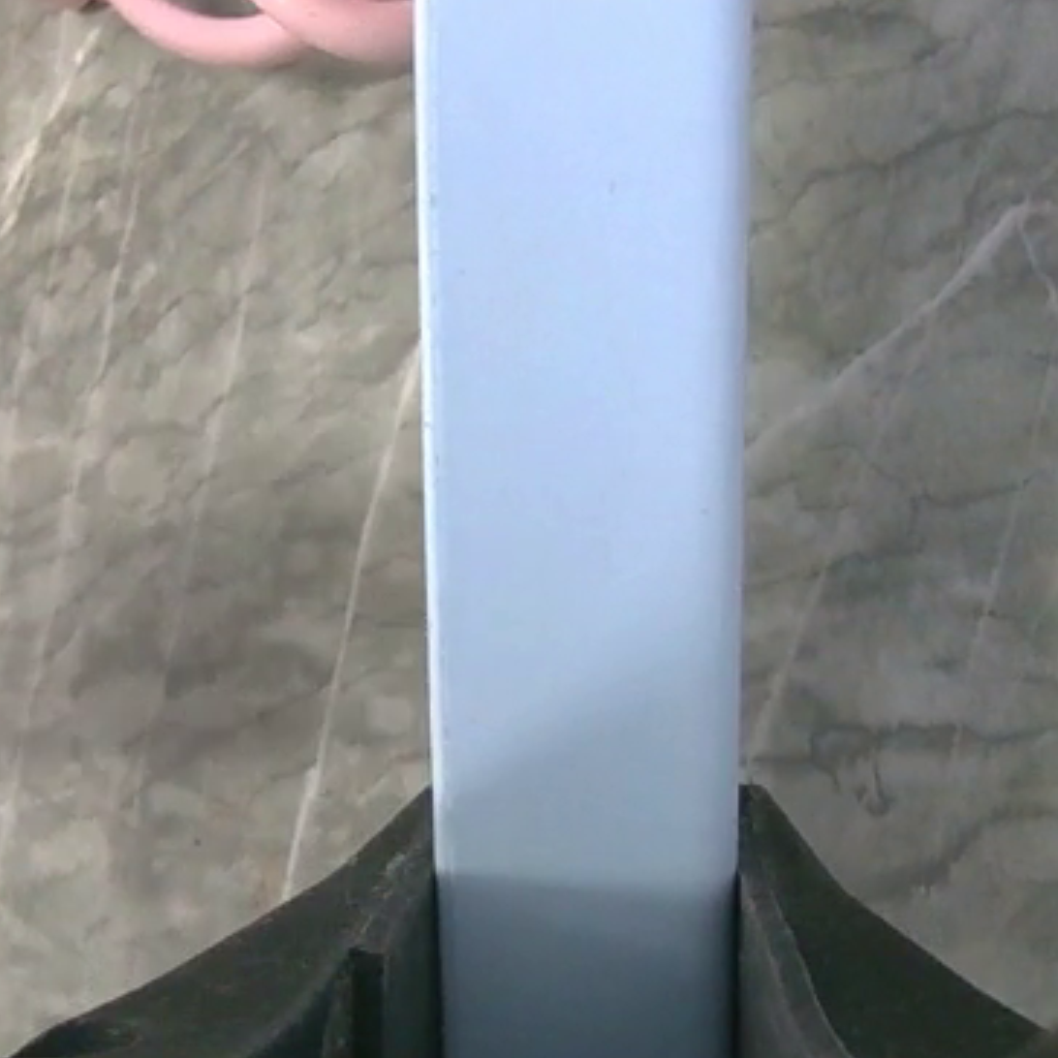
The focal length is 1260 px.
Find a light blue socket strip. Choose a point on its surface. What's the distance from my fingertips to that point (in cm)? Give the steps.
Where the fingertips would meet: pixel (601, 807), depth ≈ 14.9 cm
Light blue socket strip: pixel (579, 65), depth ≈ 10.7 cm
Ahead = object depth - fingertip depth = 10.7 - 14.9 = -4.2 cm
Right of the fingertips ≈ 0.0 cm
Down from the fingertips ≈ -6.8 cm
Total distance = sqrt(ahead^2 + right^2 + down^2) = sqrt((-4.2)^2 + 0.0^2 + (-6.8)^2) = 8.0 cm
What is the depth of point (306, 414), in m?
0.209
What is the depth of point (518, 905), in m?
0.113
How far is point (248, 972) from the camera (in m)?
0.088
